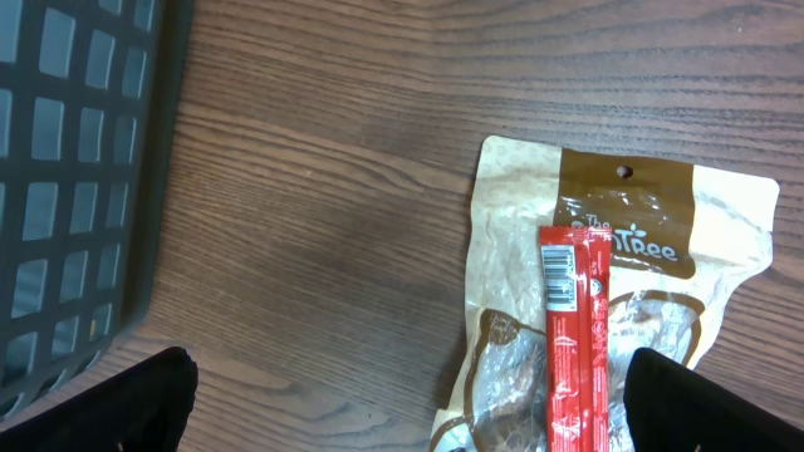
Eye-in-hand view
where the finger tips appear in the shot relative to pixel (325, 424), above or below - above
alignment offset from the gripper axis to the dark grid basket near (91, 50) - left 14.3 cm, up 6.3 cm
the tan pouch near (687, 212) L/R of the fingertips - right
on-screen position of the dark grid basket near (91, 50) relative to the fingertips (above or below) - above
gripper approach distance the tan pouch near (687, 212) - 12.2 cm
